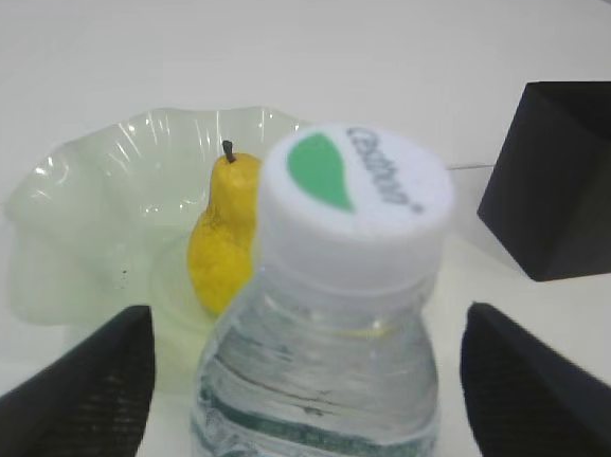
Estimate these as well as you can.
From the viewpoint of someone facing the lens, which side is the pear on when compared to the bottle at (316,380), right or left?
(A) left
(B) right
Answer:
B
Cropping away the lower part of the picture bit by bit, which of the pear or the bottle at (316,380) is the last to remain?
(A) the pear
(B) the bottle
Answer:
A
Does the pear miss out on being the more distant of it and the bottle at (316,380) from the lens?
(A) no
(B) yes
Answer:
A
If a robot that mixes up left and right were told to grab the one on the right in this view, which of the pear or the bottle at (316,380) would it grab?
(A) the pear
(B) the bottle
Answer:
A
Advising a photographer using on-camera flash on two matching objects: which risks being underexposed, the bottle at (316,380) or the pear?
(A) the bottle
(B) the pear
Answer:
B
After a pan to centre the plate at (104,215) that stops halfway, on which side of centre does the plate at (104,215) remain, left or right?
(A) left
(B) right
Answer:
A
